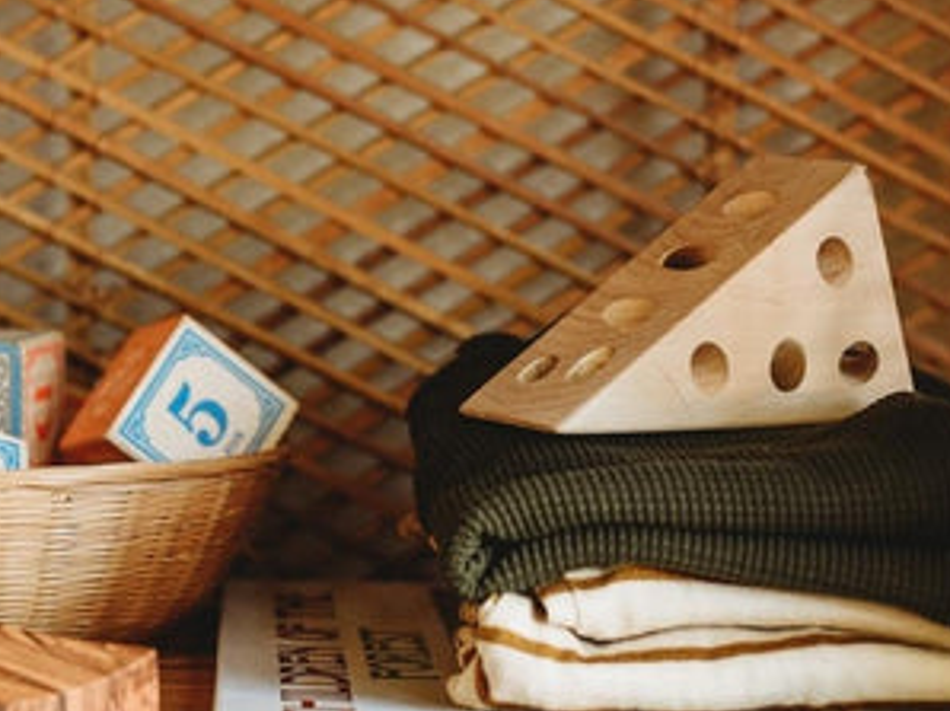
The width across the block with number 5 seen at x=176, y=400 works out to 4 cm.
